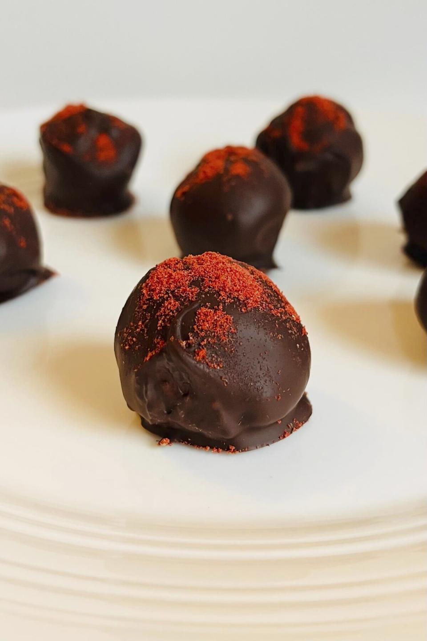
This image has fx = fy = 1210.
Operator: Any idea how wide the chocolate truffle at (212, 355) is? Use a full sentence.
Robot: The real-world width of the chocolate truffle at (212, 355) is close to 29 millimetres.
